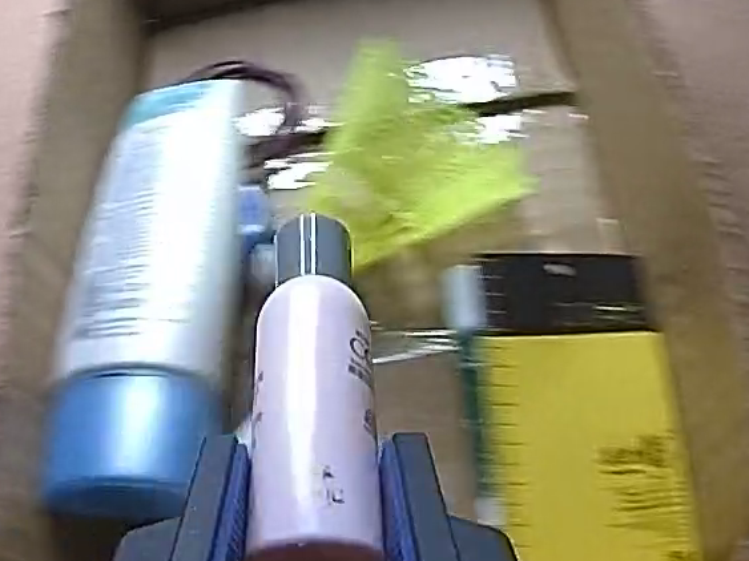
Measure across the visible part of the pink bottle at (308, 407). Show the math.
Physical span ≈ 1.8 cm
Edge pixels: (250, 407), (374, 407)
Span in the image = 374 − 250 = 124 px
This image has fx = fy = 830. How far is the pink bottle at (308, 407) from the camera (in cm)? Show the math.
Depth = focal length × physical span ÷ span in the image = 830 × 1.8 ÷ 124 = 12.0 cm
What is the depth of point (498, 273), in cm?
19.9
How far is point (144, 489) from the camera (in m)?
0.17
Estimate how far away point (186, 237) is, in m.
0.20
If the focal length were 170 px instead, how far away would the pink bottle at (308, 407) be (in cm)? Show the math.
Depth = focal length × physical span ÷ span in the image = 170 × 1.8 ÷ 124 = 2.5 cm
